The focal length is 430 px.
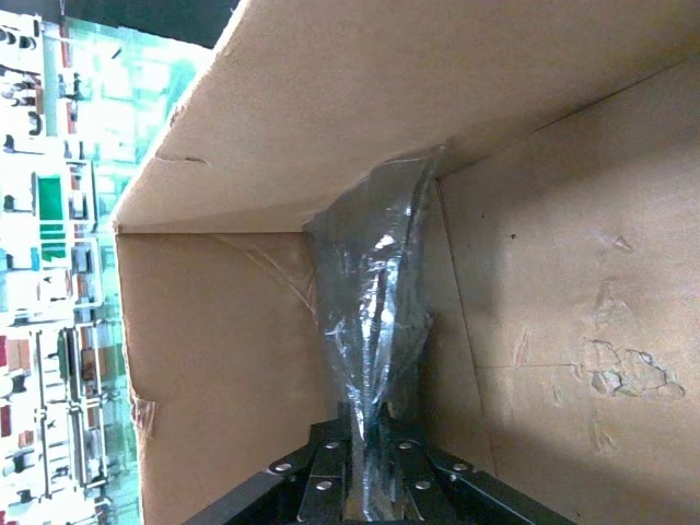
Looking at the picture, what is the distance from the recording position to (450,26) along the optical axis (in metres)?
0.122

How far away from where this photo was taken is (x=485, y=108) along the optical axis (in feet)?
0.579

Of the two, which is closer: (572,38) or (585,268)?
(572,38)

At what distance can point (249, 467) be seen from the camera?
0.275m

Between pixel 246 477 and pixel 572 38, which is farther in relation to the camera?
pixel 246 477

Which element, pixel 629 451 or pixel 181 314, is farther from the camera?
pixel 181 314

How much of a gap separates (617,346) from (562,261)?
4.3cm

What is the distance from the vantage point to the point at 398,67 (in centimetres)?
13.7

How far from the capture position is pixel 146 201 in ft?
0.710

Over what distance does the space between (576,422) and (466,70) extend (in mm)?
166

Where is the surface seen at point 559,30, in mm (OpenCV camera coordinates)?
(66, -71, 132)

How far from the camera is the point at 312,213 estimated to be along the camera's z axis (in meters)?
0.288

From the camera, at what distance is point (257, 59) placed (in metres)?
0.122

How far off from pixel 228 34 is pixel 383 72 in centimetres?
5.1

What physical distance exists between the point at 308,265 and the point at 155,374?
0.135 m

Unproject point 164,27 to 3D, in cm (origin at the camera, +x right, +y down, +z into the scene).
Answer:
(-17.8, -22.7, 41.5)

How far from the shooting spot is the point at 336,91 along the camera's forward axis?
14.4 cm

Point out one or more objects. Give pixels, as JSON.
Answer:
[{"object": "bagged graphics card", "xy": [372, 317]}]
